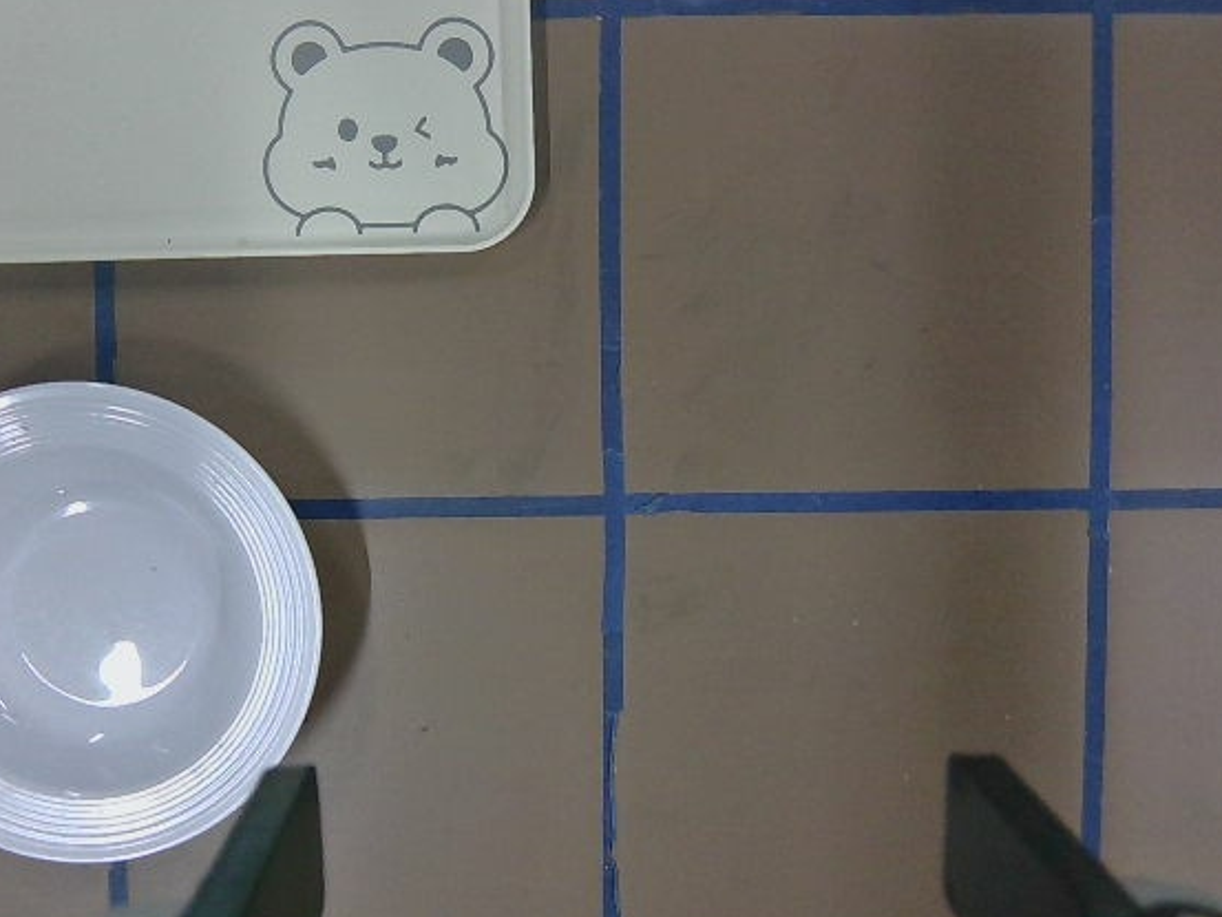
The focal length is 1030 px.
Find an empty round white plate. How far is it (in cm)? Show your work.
Position in the image: (71, 622)
Edges: (80, 383), (80, 862)
Size in the image = 862 - 383 = 479 px
Physical size ≈ 22.4 cm
Depth = focal length * physical size / size in the image = 1030 * 22.4 / 479 = 48.2 cm
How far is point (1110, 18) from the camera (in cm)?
49.2
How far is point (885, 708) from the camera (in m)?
0.51
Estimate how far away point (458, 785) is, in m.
0.51
